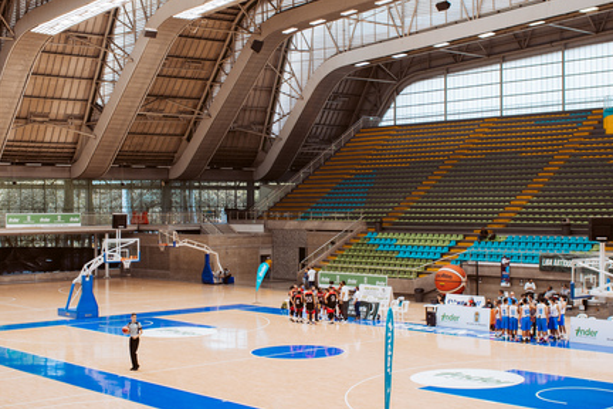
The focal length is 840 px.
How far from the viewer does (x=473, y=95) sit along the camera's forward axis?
52801mm

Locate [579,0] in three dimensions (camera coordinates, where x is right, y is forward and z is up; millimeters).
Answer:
(12046, 36584, 8984)

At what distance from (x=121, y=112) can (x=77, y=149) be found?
255 inches

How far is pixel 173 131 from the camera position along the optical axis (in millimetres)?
52903

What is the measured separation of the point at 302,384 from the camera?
66.4 ft

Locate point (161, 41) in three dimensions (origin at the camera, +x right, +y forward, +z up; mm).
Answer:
(-7069, 41445, 7920)

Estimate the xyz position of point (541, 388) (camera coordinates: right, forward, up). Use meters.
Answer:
(5.53, 19.67, -4.33)

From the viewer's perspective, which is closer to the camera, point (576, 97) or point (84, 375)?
point (84, 375)

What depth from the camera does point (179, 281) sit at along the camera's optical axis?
4993cm

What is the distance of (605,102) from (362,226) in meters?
14.4

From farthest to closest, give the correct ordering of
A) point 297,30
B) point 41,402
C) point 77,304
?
point 297,30 > point 77,304 > point 41,402

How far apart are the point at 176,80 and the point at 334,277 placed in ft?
53.7

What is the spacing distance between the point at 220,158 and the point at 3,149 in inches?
554

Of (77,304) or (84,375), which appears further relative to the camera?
(77,304)

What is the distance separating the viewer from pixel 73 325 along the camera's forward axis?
31.8m

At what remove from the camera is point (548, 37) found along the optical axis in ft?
157

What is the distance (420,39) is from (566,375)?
1051 inches

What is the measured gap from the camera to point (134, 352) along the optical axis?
22.2 meters

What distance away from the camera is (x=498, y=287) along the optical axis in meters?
36.0

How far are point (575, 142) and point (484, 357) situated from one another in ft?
79.4

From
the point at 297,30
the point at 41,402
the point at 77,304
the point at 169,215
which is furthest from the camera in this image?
the point at 169,215

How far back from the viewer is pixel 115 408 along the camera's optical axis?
59.2 feet
